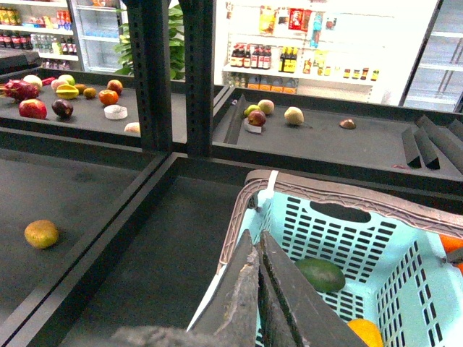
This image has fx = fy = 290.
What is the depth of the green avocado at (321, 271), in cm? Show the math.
Actual size ≈ 6.9 cm
Edge pixels: (311, 259), (336, 290)
Size in the image = √((336 - 311)² + (290 - 259)²) = 40 px
Depth = focal length × actual size / size in the image = 290 × 6.9 / 40 = 50.0 cm
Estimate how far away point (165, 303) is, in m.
0.526
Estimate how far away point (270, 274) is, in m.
0.082
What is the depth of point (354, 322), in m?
0.453
